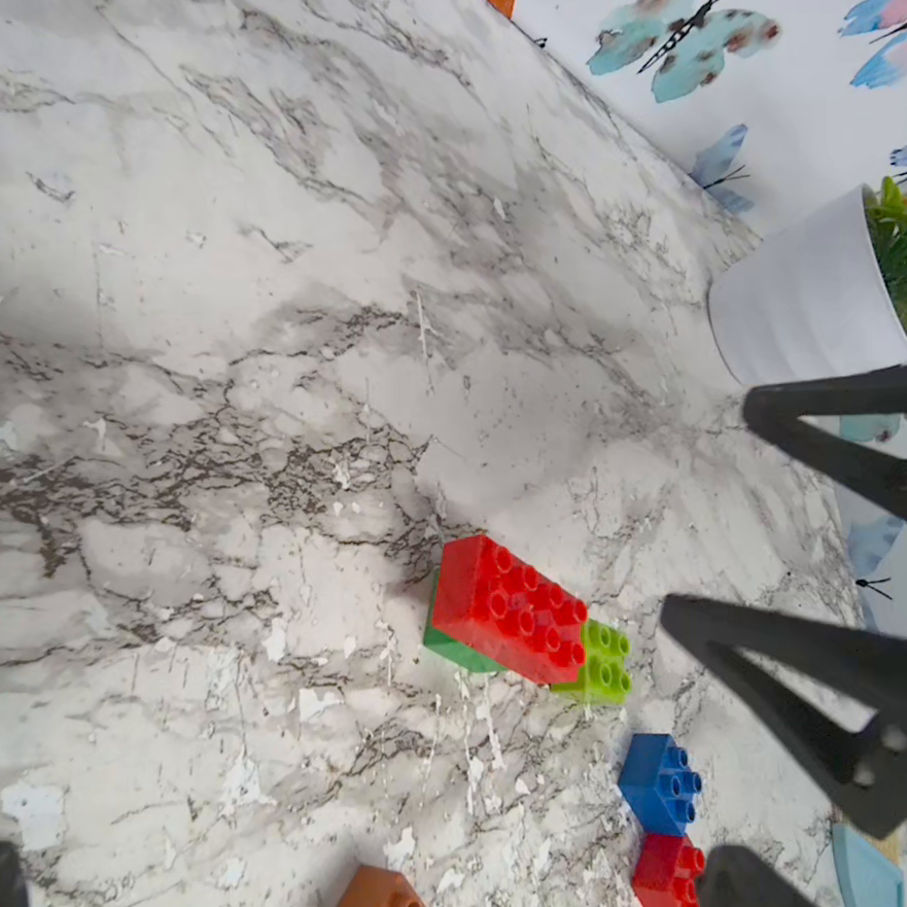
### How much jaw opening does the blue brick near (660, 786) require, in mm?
approx. 41 millimetres

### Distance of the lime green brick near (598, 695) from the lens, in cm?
approx. 31.3 centimetres

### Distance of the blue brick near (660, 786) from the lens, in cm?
approx. 32.7 centimetres

